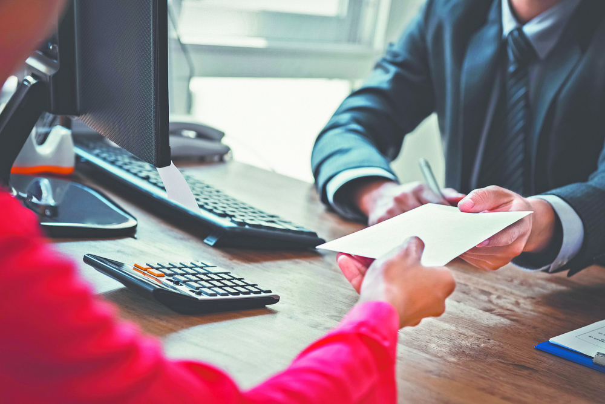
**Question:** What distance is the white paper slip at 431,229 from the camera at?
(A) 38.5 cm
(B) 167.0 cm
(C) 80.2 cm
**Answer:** C

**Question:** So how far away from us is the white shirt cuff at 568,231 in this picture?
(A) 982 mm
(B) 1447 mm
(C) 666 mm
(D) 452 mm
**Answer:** A

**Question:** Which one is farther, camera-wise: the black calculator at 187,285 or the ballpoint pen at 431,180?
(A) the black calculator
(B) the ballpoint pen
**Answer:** B

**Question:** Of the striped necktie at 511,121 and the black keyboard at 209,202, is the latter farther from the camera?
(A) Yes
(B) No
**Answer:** B

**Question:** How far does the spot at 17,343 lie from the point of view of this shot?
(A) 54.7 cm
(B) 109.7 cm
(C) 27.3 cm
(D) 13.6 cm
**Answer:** A

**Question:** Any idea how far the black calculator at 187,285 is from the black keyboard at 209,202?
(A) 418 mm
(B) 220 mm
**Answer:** B

